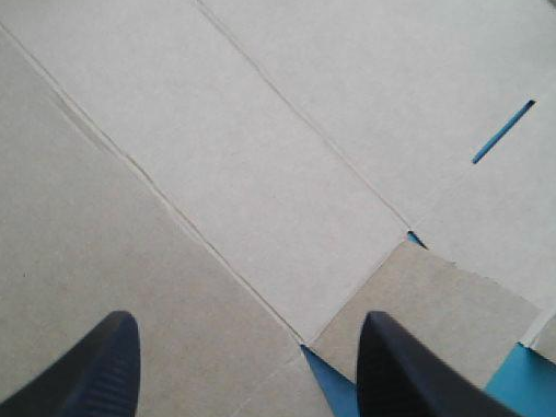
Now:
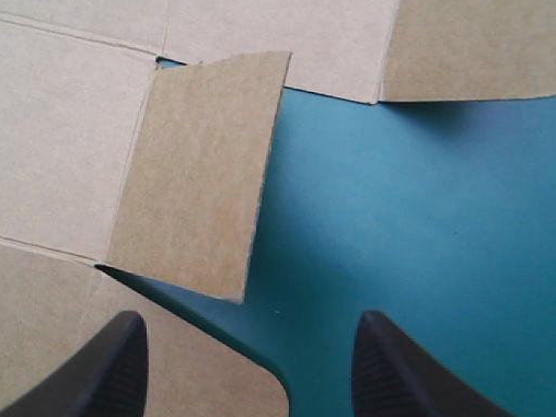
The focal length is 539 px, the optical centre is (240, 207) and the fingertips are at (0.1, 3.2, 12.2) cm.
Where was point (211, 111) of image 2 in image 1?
[456, 303]
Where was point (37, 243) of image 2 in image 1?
[272, 306]
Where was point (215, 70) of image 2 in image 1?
[467, 277]
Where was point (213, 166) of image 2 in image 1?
[447, 343]
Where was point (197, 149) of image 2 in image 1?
[434, 321]
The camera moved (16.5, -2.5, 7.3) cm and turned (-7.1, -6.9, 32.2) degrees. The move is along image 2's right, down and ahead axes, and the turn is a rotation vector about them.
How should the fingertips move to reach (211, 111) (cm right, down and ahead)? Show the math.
Same point in image 1: (456, 303)
Lens distortion: small
With the camera's turn undone = (456, 303) rotated by (7.1, 6.9, -32.2) degrees = (533, 87)
Parallax in x = 533 − 211 = 322 px
Pixels from centre = 533 − 240 = 293 px
Depth = (focal length × move right − pixels from centre × move ahead) ÷ parallax = (539 × 16.5 − 293 × 7.3) ÷ 322 = (8893.5 − 2138.9) ÷ 322 = 6754.6 ÷ 322 = 21.0 cm
Right of the camera = (x − centre x) × depth ÷ focal length = (211 − 240) × 21.0 ÷ 539 = -1.1 cm
Down from the camera = (y − centre y) × depth ÷ focal length = (111 − 207) × 21.0 ÷ 539 = -3.7 cm
From the fingertips = (right, down, depth) − fingertips = (-1.1, -3.7, 21.0) − (0.1, 3.2, 12.2) = (-1.2, -6.9, 8.8) cm
Is that point where the fingertips would close? no
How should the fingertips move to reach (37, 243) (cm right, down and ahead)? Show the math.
Same point in image 1: (272, 306)
Lens distortion: small
With the camera's turn undone = (272, 306) rotated by (7.1, 6.9, -32.2) degrees = (364, 192)
Parallax in x = 364 − 37 = 327 px
Pixels from centre = 364 − 240 = 124 px
Depth = (focal length × move right − pixels from centre × move ahead) ÷ parallax = (539 × 16.5 − 124 × 7.3) ÷ 327 = (8893.5 − 905.2) ÷ 327 = 7988.3 ÷ 327 = 24.4 cm
Right of the camera = (x − centre x) × depth ÷ focal length = (37 − 240) × 24.4 ÷ 539 = -9.2 cm
Down from the camera = (y − centre y) × depth ÷ focal length = (243 − 207) × 24.4 ÷ 539 = 1.6 cm
From the fingertips = (right, down, depth) − fingertips = (-9.2, 1.6, 24.4) − (0.1, 3.2, 12.2) = (-9.3, -1.6, 12.2) cm
Is that point where the fingertips would close? no
